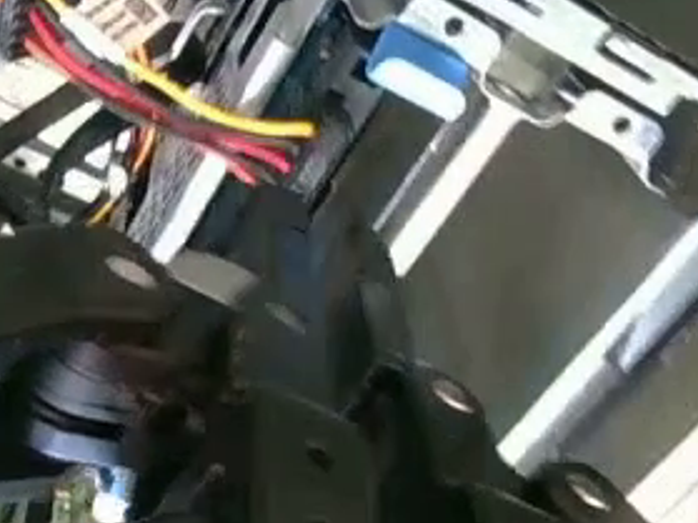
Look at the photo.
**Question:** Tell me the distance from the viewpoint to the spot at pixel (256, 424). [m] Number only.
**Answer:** 0.090

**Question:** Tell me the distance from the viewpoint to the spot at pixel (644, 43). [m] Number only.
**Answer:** 0.162

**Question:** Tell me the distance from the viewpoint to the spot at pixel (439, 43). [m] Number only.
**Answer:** 0.170

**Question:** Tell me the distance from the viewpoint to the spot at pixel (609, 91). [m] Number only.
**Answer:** 0.177

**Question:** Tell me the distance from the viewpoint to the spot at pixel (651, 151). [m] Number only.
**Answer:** 0.184

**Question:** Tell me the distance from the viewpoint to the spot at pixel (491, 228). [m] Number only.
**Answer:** 0.297

